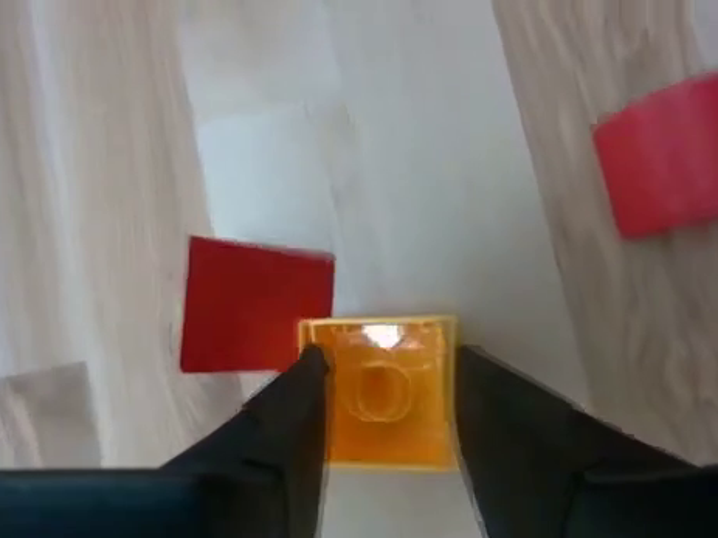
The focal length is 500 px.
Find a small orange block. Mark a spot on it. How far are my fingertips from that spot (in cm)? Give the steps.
Where the fingertips would meet: at (387, 371), depth ≈ 11.0 cm
Small orange block: at (390, 354), depth ≈ 10.6 cm
Forward = object depth - fingertip depth = 10.6 - 11.0 = -0.4 cm
Right of the fingertips ≈ 0.0 cm
Down from the fingertips ≈ -0.4 cm
Distance = √(forward² + right² + down²) = √((-0.4)² + 0.0² + (-0.4)²) = 0.6 cm
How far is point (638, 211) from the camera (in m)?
0.120
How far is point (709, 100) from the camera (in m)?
0.107
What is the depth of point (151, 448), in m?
0.138
